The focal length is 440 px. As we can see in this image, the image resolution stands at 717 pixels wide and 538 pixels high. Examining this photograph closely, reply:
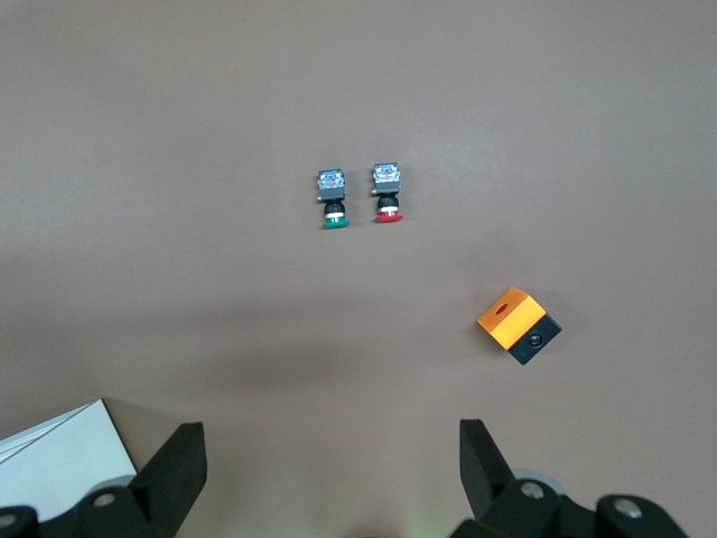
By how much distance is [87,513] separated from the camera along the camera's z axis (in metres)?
0.100

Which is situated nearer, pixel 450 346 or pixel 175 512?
pixel 175 512

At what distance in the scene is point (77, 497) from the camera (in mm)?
558

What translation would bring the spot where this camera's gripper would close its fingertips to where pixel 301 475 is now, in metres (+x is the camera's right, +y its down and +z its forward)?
(-0.082, 0.263, 0.515)

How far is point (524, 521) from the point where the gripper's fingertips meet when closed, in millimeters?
84

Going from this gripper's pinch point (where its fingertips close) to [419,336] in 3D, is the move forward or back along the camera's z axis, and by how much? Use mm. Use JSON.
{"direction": "forward", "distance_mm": 482}

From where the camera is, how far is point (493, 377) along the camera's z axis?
650mm

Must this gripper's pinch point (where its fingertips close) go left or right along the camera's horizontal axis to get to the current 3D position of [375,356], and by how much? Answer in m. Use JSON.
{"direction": "right", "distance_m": 0.033}

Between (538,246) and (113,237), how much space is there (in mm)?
625

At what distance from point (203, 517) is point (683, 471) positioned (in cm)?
75.5

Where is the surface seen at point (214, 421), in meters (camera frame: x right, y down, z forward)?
(-0.228, 0.235, 0.672)

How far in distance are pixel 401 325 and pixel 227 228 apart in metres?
0.293

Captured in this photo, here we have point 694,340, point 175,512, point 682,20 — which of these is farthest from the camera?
point 694,340

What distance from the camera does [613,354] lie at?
0.640 meters

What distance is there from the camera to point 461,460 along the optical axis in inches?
7.22

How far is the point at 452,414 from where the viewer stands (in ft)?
2.162

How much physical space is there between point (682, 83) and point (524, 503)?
0.707 m

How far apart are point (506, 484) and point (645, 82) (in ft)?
2.208

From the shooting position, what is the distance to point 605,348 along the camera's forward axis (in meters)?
0.639

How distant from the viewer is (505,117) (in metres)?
0.603

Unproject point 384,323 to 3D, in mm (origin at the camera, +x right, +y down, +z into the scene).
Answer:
(35, 78, 645)

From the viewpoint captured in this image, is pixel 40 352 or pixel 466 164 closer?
pixel 466 164

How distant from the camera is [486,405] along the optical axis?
0.656 metres

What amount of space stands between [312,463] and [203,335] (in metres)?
0.261

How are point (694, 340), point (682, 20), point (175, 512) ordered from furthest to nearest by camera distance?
point (694, 340) > point (682, 20) > point (175, 512)

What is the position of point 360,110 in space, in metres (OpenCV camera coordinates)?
(-0.001, -0.226, 0.609)
